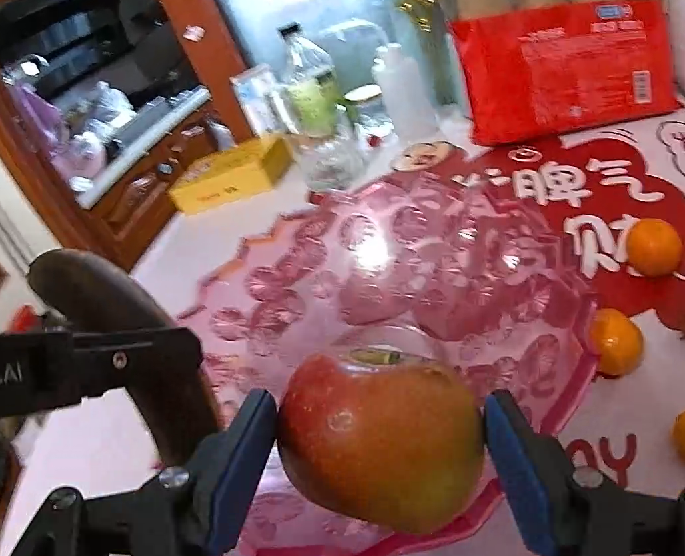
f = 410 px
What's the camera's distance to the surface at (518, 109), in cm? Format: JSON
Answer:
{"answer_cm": 39}
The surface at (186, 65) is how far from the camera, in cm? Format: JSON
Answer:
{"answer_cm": 173}
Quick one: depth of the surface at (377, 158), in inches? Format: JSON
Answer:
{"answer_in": 20}
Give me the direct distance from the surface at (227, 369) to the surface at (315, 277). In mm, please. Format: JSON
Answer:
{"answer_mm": 104}
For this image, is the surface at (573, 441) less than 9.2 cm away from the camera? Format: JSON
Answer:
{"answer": false}
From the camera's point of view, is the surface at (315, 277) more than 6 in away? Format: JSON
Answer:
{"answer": true}
